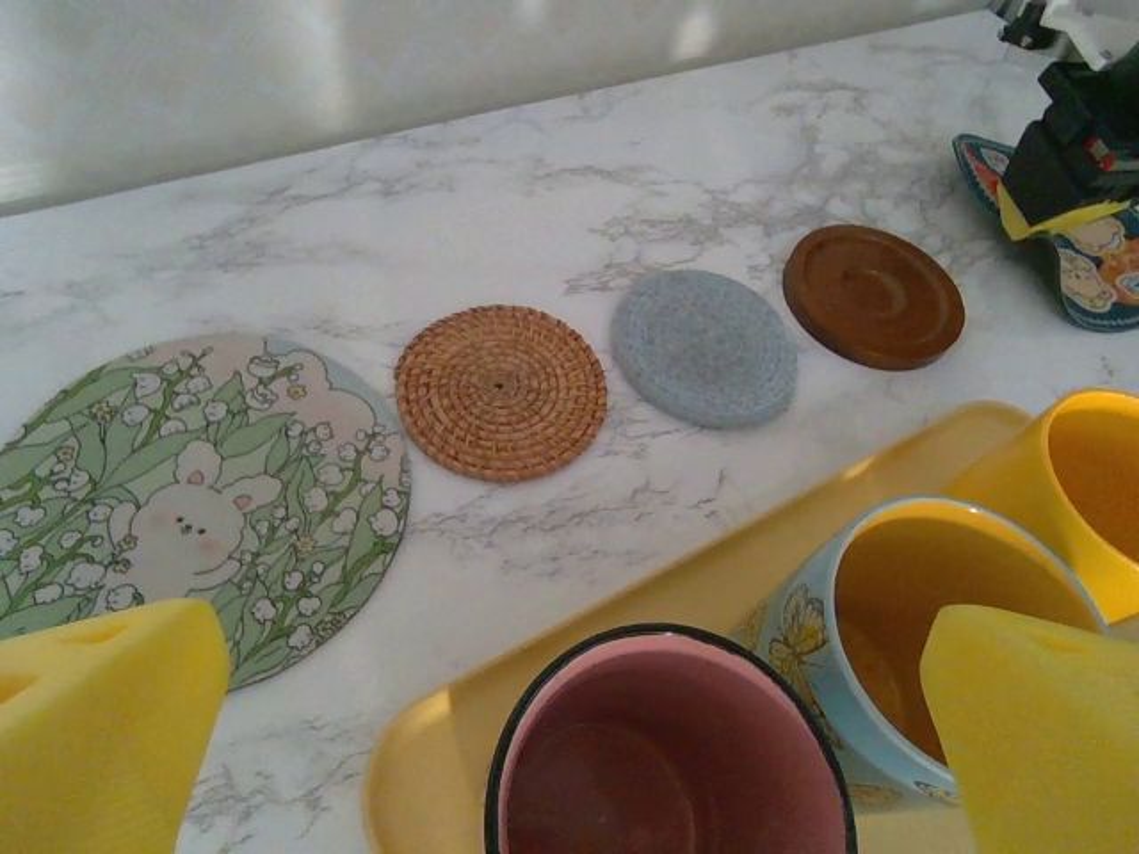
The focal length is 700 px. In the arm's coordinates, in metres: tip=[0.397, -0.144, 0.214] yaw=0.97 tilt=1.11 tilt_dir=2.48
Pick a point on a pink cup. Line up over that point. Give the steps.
Pink cup: at (668, 767)
Where the gripper would land: (529, 741)
Offset right in the image ≈ 0.060 m
Offset up in the image ≈ 0.010 m (as if seen from straight overhead; perspective puts the point's pixel below the landing spot)
Image right, in the arm's axes = (cos(yaw), sin(yaw)) = (cos(0.97), sin(0.97)) = (0.565, 0.825)
Image up, in the arm's axes = (-sin(yaw), cos(yaw)) = (-0.825, 0.565)
Move = offset right × image right + offset up × image up = 0.060 × (0.565, 0.825) + 0.010 × (-0.825, 0.565) = (0.026, 0.055) m
New position = tip + move = (0.397, -0.144) + (0.026, 0.055) = (0.423, -0.089) m
Distance to move = √(0.026² + 0.055²) = 0.061 m
Lined up already (within 0.02 m)? 0.061 ≥ 0.02, so no
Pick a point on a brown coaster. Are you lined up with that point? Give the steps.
Brown coaster: at (872, 296)
Where the gripper would land: (529, 741)
Offset right in the image ≈ 0.205 m
Offset up in the image ≈ 0.273 m
Image right, in the arm's axes = (cos(yaw), sin(yaw)) = (cos(0.97), sin(0.97)) = (0.565, 0.825)
Image up, in the arm's axes = (-sin(yaw), cos(yaw)) = (-0.825, 0.565)
Move = offset right × image right + offset up × image up = 0.205 × (0.565, 0.825) + 0.273 × (-0.825, 0.565) = (-0.109, 0.323) m
New position = tip + move = (0.397, -0.144) + (-0.109, 0.323) = (0.288, 0.179) m
Distance to move = √((-0.109)² + 0.323²) = 0.341 m
Lined up (within 0.02 m)? 0.341 ≥ 0.02, so no
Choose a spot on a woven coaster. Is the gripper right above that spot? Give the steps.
Woven coaster: at (500, 394)
Where the gripper would land: (529, 741)
Offset right in the image ≈ -0.014 m
Offset up in the image ≈ 0.180 m
Image right, in the arm's axes = (cos(yaw), sin(yaw)) = (cos(0.97), sin(0.97)) = (0.565, 0.825)
Image up, in the arm's axes = (-sin(yaw), cos(yaw)) = (-0.825, 0.565)
Move = offset right × image right + offset up × image up = -0.014 × (0.565, 0.825) + 0.180 × (-0.825, 0.565) = (-0.156, 0.090) m
New position = tip + move = (0.397, -0.144) + (-0.156, 0.090) = (0.241, -0.054) m
Distance to move = √((-0.156)² + 0.090²) = 0.180 m
Lined up (within 0.02 m)? 0.180 ≥ 0.02, so no
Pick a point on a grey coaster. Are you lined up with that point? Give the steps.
Grey coaster: at (707, 347)
Where the gripper would land: (529, 741)
Offset right in the image ≈ 0.097 m
Offset up in the image ≈ 0.221 m
Image right, in the arm's axes = (cos(yaw), sin(yaw)) = (cos(0.97), sin(0.97)) = (0.565, 0.825)
Image up, in the arm's axes = (-sin(yaw), cos(yaw)) = (-0.825, 0.565)
Move = offset right × image right + offset up × image up = 0.097 × (0.565, 0.825) + 0.221 × (-0.825, 0.565) = (-0.128, 0.205) m
New position = tip + move = (0.397, -0.144) + (-0.128, 0.205) = (0.269, 0.061) m
Distance to move = √((-0.128)² + 0.205²) = 0.242 m
Lined up (within 0.02 m)? 0.242 ≥ 0.02, so no
